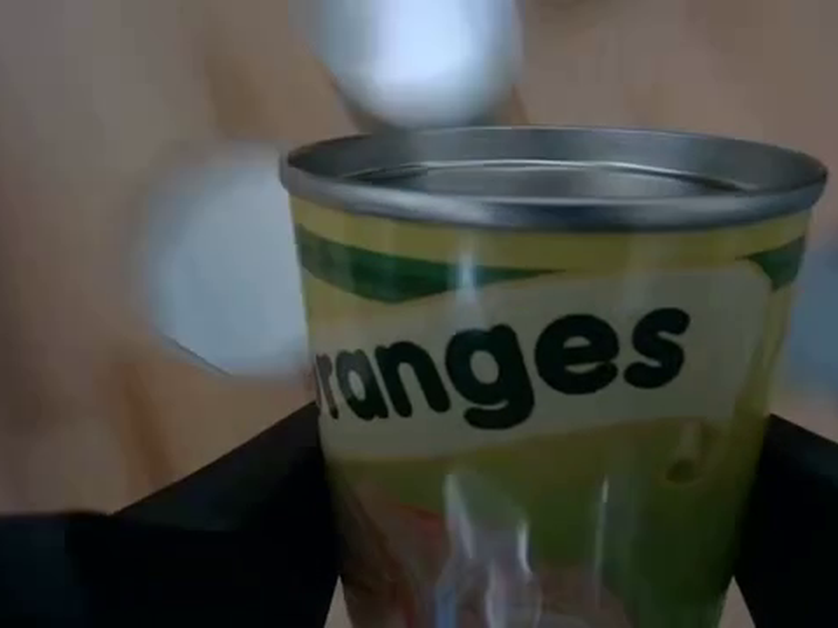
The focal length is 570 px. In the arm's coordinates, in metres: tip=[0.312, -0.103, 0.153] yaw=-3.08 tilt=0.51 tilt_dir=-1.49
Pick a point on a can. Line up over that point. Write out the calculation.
Can: pixel (550, 267)
Where the gripper would land: (539, 418)
Error right in the picture ≈ -0.003 m
Error up in the picture ≈ 0.015 m
Picture right, in the arm's axes = (cos(yaw), sin(yaw)) = (cos(-3.08), sin(-3.08)) = (-0.998, -0.062)
Picture up, in the arm's axes = (-sin(yaw), cos(yaw)) = (0.062, -0.998)
Move = error right × picture right + error up × picture up = -0.003 × (-0.998, -0.062) + 0.015 × (0.062, -0.998) = (0.004, -0.015) m
Goal = tip + move = (0.312, -0.103) + (0.004, -0.015) = (0.316, -0.118) m
Distance to move = √(0.004² + (-0.015)²) = 0.016 m
Lined up before the move (within 0.02 m)? 0.016 < 0.02, so yes
